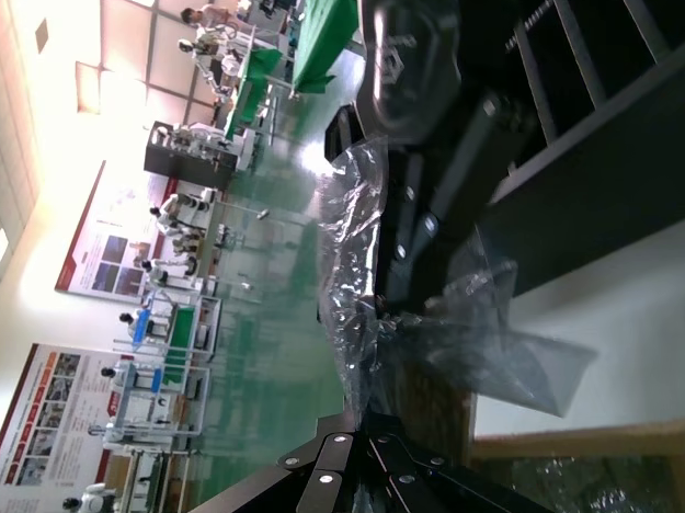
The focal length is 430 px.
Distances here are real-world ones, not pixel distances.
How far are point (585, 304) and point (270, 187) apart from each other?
544.2 centimetres

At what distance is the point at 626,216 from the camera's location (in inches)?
13.07

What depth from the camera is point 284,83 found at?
5.709 m

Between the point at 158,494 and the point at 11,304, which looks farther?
the point at 11,304

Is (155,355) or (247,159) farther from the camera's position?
(247,159)

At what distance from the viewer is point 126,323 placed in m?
6.863

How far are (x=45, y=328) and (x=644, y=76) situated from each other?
791.4 cm

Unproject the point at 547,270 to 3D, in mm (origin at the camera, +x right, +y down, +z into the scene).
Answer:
(199, 13, 416)

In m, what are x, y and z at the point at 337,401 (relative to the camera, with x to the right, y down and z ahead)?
(-0.032, 0.854, 2.535)

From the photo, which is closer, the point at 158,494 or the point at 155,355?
the point at 158,494

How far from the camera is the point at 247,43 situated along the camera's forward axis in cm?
548.8

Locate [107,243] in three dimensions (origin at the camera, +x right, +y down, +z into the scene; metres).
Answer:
(-3.969, -0.213, 7.211)

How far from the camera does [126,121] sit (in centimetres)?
786.0

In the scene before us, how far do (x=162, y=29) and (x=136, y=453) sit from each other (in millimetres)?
6195

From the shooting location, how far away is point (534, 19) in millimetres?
375

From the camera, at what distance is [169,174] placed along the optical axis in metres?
7.443

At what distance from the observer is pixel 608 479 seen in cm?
32.5

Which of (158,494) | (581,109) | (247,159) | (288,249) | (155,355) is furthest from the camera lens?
(247,159)

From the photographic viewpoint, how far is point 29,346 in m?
6.320

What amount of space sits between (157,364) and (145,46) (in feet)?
16.272

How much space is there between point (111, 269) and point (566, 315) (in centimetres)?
783.3

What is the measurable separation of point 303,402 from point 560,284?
2.816 m

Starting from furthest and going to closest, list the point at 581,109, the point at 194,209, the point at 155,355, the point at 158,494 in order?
the point at 155,355
the point at 158,494
the point at 194,209
the point at 581,109
